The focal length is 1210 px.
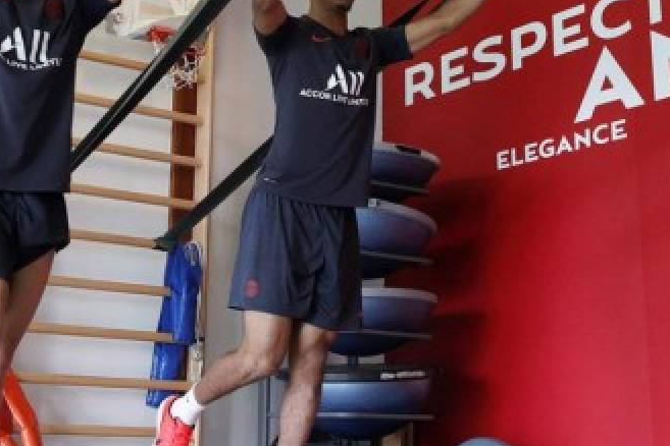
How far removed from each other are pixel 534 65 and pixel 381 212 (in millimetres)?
975

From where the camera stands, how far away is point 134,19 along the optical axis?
14.7 ft

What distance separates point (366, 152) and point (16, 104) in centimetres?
121

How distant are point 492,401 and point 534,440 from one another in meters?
0.24

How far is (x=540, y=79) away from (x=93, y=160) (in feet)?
5.81

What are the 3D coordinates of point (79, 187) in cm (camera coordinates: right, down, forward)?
(-93, -13, 434)

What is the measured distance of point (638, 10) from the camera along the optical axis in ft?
14.7

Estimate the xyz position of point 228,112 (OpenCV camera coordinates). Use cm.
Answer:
(-44, -46, 502)

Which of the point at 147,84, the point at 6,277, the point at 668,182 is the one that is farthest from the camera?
the point at 668,182

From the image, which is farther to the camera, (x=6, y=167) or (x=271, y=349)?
(x=271, y=349)

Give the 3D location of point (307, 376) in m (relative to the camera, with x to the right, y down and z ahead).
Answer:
(-0.08, 0.43, 3.48)

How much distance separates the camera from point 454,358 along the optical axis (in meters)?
4.97

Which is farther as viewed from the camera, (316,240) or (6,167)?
(316,240)

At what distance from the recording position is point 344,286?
346 centimetres

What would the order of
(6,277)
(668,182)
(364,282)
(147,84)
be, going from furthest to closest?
(364,282) → (668,182) → (147,84) → (6,277)

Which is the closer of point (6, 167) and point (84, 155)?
point (6, 167)

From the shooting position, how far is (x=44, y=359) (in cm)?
432

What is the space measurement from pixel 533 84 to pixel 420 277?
0.93m

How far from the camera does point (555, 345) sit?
4.60 meters

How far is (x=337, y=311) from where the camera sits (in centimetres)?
344

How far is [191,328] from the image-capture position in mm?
4471

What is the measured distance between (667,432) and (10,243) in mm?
2503

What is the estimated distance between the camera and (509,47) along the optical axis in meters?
4.97
